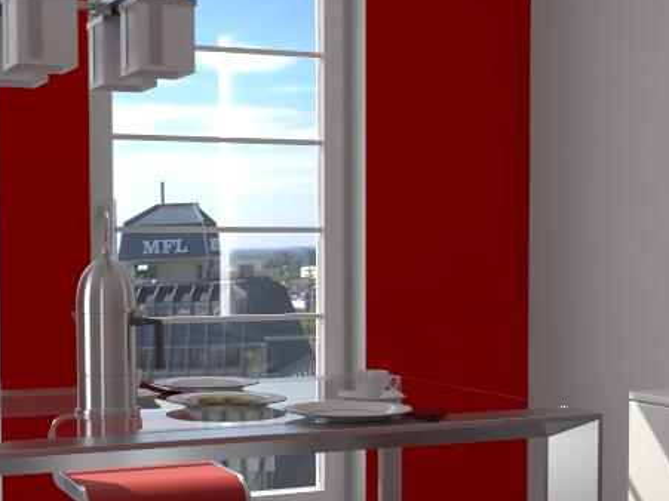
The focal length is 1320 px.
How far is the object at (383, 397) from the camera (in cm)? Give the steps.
Edge pixels: (338, 393), (403, 396)
Physical size ≈ 12.0 cm
Apparent size = √((403 − 338)² + (396 − 393)²) = 65 px
Distance from the camera = focal length × physical size ÷ apparent size = 1320 × 12.0 ÷ 65 = 243.7 cm
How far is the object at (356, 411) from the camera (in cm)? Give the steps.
Edge pixels: (286, 410), (412, 410)
Physical size ≈ 21.1 cm
Apparent size = 412 − 286 = 126 px
Distance from the camera = focal length × physical size ÷ apparent size = 1320 × 21.1 ÷ 126 = 221.0 cm
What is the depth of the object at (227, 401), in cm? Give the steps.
Edge pixels: (168, 401), (285, 397)
Physical size ≈ 20.9 cm
Apparent size = √((285 − 168)² + (401 − 397)²) = 117 px
Distance from the camera = focal length × physical size ÷ apparent size = 1320 × 20.9 ÷ 117 = 235.8 cm
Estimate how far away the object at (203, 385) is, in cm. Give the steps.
Edge pixels: (150, 384), (254, 384)
Physical size ≈ 20.9 cm
Apparent size = 254 − 150 = 104 px
Distance from the camera = focal length × physical size ÷ apparent size = 1320 × 20.9 ÷ 104 = 265.3 cm
